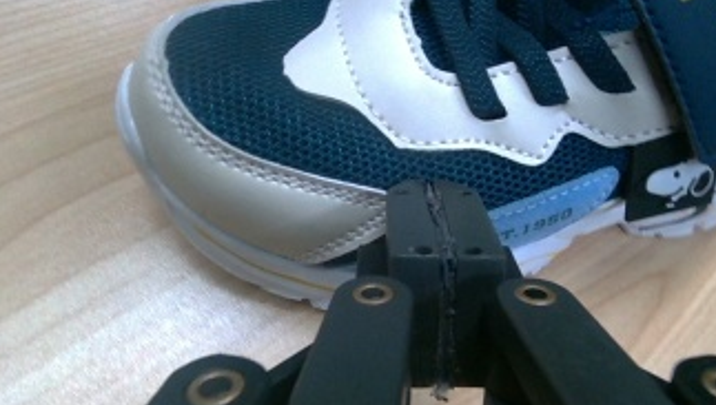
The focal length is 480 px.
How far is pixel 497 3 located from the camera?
0.13 m

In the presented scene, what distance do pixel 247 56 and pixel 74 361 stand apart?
0.08 metres

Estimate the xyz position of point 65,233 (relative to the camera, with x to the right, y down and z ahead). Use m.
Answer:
(-0.076, 0.008, 0.131)

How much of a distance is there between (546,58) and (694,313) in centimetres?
10.9

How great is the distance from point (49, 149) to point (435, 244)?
0.12 metres

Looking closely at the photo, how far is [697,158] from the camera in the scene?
0.414ft

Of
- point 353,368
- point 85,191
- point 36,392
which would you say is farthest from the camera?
point 85,191

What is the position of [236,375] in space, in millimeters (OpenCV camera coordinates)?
(-16, 22, 62)

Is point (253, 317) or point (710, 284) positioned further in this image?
point (710, 284)

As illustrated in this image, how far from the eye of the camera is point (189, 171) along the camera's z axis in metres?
0.11

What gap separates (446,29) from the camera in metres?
0.12

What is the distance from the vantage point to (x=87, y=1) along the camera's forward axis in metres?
0.17

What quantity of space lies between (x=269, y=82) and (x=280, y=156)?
0.02 m

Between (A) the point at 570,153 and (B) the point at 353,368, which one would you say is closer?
(B) the point at 353,368

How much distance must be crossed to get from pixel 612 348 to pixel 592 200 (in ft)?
0.24

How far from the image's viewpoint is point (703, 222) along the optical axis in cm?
16.3

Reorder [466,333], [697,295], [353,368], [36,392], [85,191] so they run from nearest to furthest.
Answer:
[353,368] → [466,333] → [36,392] → [85,191] → [697,295]

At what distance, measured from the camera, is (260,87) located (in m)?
0.12

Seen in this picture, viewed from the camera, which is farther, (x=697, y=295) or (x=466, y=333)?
(x=697, y=295)

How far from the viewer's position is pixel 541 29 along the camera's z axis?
0.13m

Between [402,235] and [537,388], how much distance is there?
0.116 ft

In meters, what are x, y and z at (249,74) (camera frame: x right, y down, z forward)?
(-0.026, -0.031, 0.119)

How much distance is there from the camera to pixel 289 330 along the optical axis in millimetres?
130
